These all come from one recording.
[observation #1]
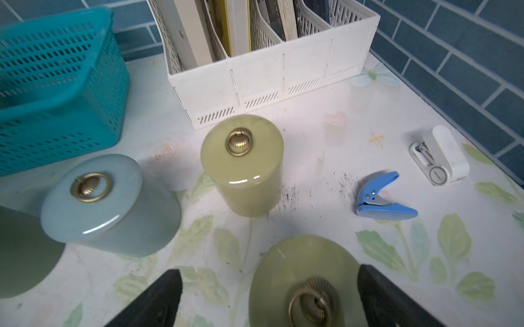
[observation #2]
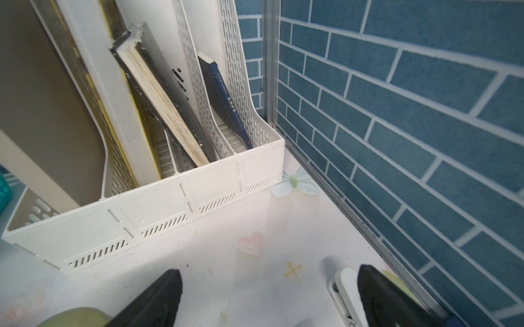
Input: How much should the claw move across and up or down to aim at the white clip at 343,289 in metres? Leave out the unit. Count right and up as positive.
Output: (+0.084, -0.108)
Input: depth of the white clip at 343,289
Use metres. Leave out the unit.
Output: 0.197
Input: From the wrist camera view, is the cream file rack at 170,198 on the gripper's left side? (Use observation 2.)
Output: yes
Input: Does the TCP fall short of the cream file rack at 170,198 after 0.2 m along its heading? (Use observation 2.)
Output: no
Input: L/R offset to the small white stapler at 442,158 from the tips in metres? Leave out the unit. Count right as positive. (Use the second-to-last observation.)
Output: +0.216
